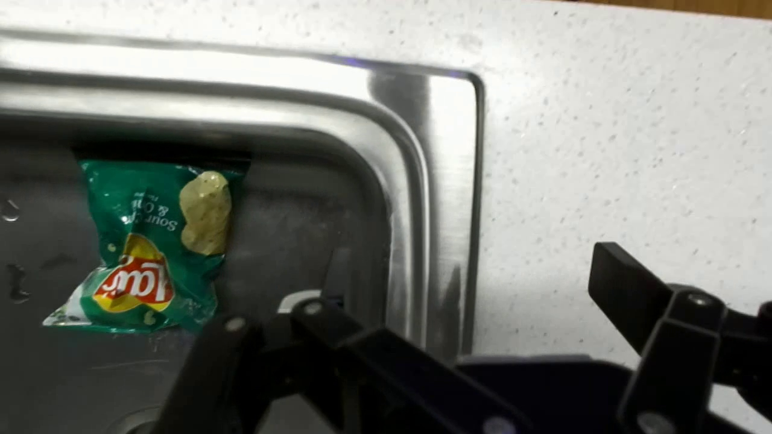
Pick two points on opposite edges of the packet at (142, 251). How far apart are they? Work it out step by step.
Actual size ≈ 12.3 cm
Edges: (126, 332), (160, 162)
Apparent size = √((160 - 126)² + (332 - 162)²) = 173 px
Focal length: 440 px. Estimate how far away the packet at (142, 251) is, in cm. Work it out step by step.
Depth = focal length × actual size / apparent size = 440 × 12.3 / 173 = 31.3 cm
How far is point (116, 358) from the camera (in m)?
0.372
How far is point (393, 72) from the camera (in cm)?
24.0
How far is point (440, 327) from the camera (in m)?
0.253
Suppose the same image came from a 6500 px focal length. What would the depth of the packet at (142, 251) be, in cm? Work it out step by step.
Depth = focal length × actual size / apparent size = 6500 × 12.3 / 173 = 462.1 cm
